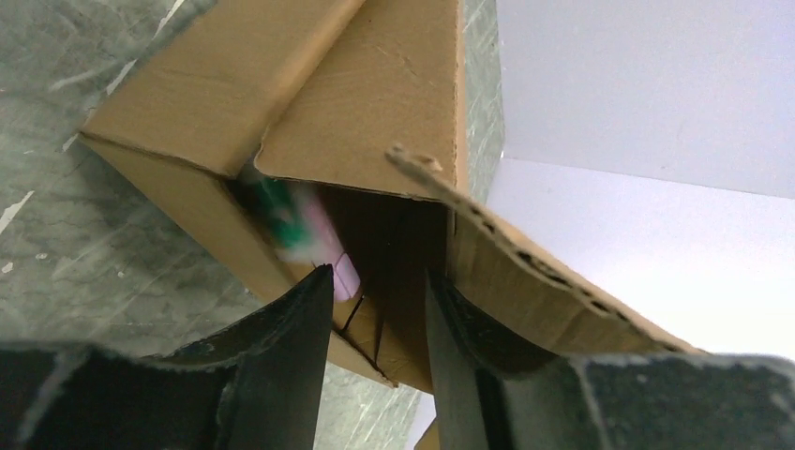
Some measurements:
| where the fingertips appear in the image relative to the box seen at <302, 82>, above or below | below |
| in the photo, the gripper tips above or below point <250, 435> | above |
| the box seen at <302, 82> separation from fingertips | 7.1 cm |
